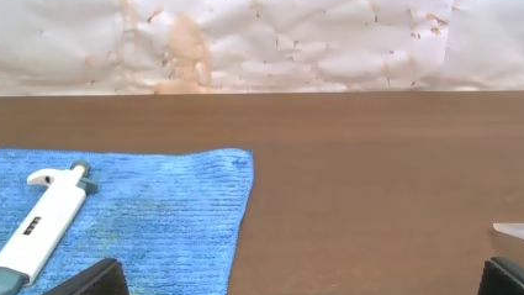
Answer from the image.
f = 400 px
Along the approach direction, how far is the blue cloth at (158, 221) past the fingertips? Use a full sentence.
The fingertips would come level with the blue cloth at (158, 221) after a forward move of 20.8 centimeters.
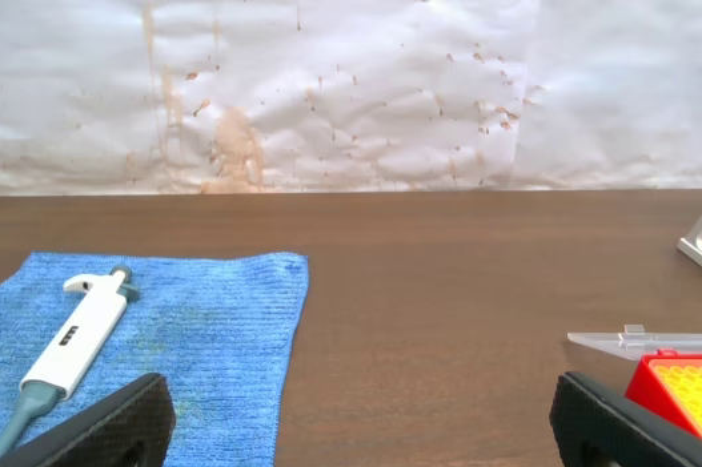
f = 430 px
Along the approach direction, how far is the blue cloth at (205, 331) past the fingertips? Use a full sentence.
The fingertips would come level with the blue cloth at (205, 331) after a forward move of 20.9 centimeters.
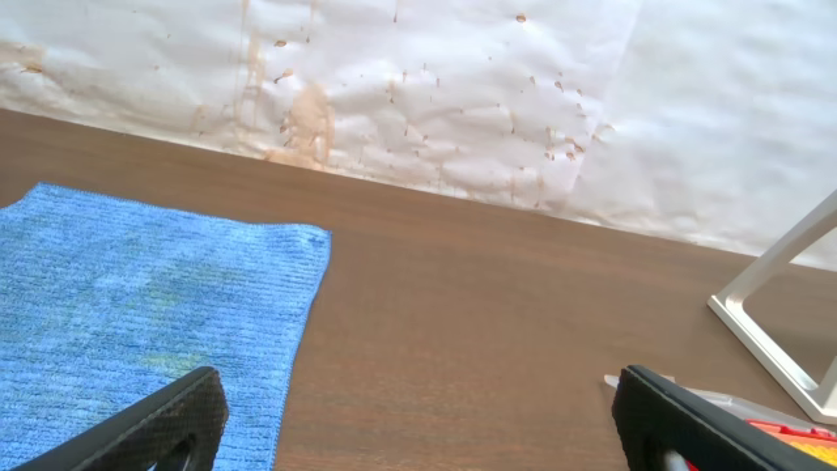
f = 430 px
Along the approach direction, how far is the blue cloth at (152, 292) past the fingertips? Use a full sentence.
The fingertips would come level with the blue cloth at (152, 292) after a forward move of 19.5 centimeters.
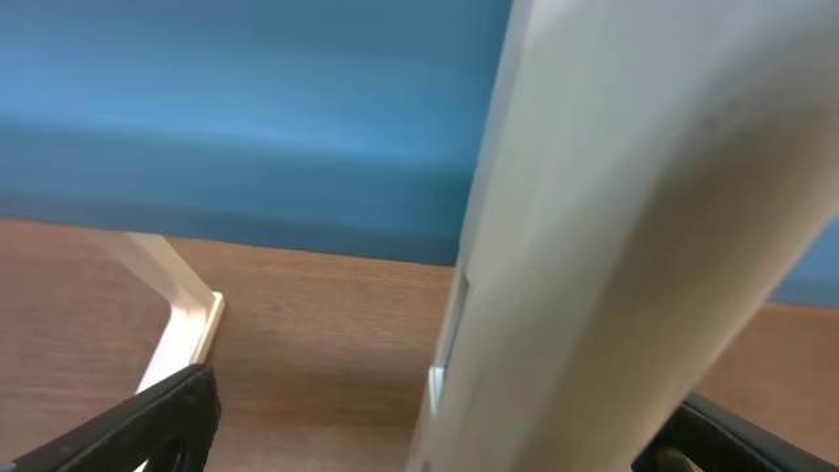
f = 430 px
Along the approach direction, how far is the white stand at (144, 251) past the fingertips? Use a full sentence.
The fingertips would come level with the white stand at (144, 251) after a forward move of 10.3 centimeters.
